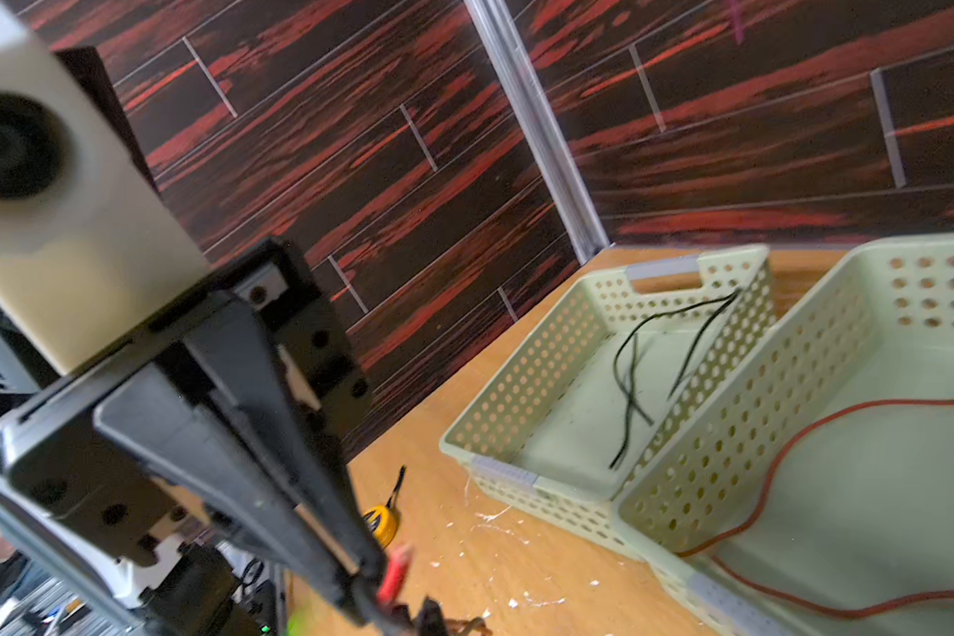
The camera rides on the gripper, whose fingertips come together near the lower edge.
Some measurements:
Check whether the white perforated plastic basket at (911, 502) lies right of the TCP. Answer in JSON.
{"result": true}
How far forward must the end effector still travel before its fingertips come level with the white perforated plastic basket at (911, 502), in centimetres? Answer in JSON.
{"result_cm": 14.6}
